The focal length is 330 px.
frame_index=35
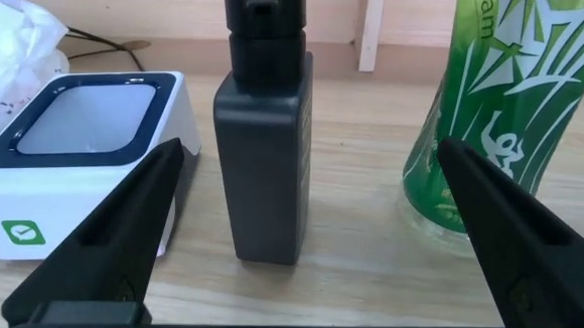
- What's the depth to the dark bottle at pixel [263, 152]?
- 0.137 metres
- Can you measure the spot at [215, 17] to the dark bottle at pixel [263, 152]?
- 0.424 metres
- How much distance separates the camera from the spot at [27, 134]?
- 0.189 metres
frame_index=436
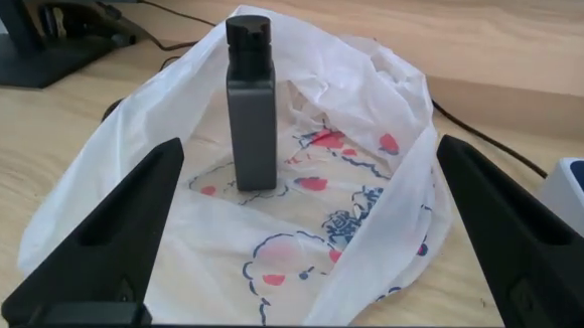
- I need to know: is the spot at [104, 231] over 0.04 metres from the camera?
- yes
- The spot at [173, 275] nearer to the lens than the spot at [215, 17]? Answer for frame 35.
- yes
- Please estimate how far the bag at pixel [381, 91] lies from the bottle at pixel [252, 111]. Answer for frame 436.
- 0.163 metres
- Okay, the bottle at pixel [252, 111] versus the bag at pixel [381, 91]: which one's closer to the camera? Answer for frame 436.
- the bottle
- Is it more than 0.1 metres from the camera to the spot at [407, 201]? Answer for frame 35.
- yes
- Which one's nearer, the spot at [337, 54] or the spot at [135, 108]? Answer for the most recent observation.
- the spot at [135, 108]
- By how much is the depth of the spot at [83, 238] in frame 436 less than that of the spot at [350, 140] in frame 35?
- 0.213 metres
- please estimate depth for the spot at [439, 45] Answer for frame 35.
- 0.452 metres
